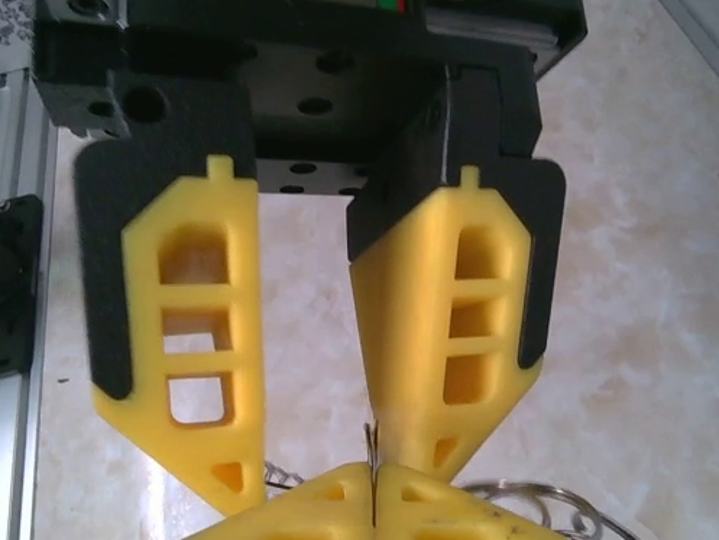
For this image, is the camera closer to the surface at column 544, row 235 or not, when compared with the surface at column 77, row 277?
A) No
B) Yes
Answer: B)
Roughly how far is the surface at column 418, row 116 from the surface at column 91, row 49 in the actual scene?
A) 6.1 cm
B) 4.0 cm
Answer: A)
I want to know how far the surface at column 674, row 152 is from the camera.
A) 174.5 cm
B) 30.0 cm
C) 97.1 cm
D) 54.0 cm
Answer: D)
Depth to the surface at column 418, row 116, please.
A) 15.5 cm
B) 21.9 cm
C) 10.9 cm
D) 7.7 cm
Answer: C)
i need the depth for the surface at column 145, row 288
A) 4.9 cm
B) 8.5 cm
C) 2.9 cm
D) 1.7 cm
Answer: B)
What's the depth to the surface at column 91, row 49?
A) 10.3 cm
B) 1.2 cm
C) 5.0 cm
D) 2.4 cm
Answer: A)
